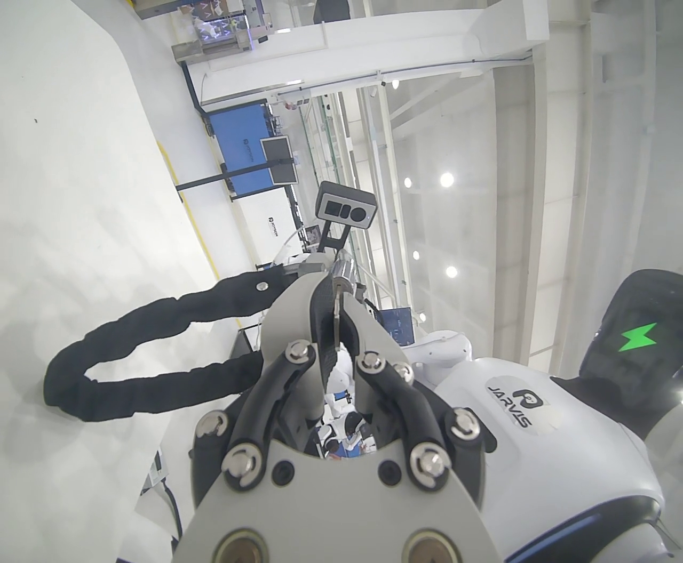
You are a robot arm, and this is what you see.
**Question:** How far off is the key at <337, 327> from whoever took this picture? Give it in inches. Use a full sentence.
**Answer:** From where the picture was taken, the key at <337, 327> is about 5 inches away.

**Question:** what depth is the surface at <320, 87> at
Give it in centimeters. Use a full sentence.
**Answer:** Seen from the camera, the surface at <320, 87> lies at a depth of 384 centimeters.

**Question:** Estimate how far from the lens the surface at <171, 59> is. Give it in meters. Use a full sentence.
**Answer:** From where the picture was taken, the surface at <171, 59> is about 3.09 meters away.

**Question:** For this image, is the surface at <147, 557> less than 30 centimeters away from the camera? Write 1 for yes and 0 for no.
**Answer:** 0

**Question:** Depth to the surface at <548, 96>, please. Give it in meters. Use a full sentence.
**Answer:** The surface at <548, 96> is at a depth of 3.17 meters.

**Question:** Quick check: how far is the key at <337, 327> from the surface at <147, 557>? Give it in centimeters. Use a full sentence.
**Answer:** The key at <337, 327> and the surface at <147, 557> sit about 107 centimeters from each other.

